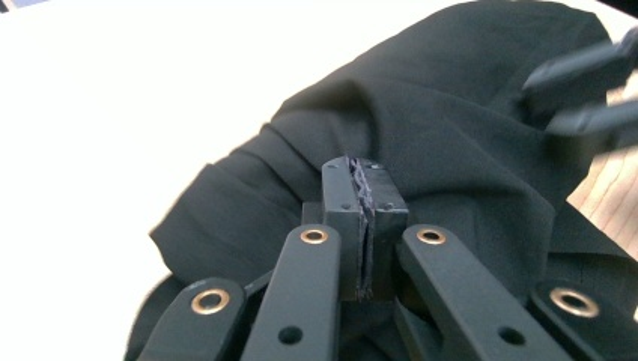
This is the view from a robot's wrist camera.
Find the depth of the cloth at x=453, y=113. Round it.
Looks like 6 inches.

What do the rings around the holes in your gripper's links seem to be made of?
They seem to be made of a brass-coloured metal.

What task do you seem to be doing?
Handling or folding a dark cloth

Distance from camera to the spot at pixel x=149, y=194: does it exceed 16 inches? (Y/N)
N

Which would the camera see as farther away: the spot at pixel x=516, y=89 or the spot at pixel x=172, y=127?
It would be the spot at pixel x=172, y=127.

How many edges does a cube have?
A cube has twelve edges.

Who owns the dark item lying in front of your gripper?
I can't tell who owns it from the photo.

